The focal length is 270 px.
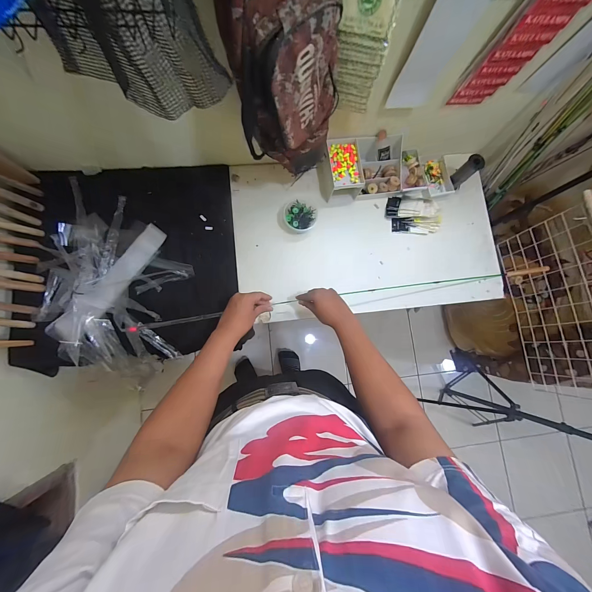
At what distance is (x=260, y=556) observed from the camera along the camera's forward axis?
18.4 cm

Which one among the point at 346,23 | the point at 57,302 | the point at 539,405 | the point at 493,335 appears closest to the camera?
the point at 346,23

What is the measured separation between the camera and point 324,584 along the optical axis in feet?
0.56

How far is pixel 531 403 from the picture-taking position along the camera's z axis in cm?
147.3

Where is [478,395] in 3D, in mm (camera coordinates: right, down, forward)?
(893, 487, 1307)

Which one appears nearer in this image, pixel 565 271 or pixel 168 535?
pixel 168 535

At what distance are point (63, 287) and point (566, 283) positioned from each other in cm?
151.9

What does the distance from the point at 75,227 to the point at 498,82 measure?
1.12 m

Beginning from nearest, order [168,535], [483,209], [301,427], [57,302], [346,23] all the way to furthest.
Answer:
1. [168,535]
2. [301,427]
3. [346,23]
4. [57,302]
5. [483,209]

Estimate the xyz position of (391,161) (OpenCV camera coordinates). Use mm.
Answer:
(290, -408, 809)

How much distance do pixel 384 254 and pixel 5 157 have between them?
1036 millimetres

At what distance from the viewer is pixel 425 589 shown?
0.17 meters

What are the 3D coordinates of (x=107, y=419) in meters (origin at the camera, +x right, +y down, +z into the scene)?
(-0.782, 0.510, 1.105)

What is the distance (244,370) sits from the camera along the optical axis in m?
1.37

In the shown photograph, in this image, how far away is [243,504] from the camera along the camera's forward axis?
22.1 cm

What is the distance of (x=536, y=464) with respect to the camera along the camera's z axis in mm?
1542

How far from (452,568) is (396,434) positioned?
237 millimetres

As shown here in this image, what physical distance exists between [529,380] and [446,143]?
0.94 meters

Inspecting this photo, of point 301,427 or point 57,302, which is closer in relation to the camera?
point 301,427

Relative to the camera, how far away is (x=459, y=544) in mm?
194

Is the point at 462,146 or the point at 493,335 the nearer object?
the point at 462,146

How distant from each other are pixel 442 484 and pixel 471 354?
1.31 metres

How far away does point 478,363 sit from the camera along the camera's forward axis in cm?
130.9
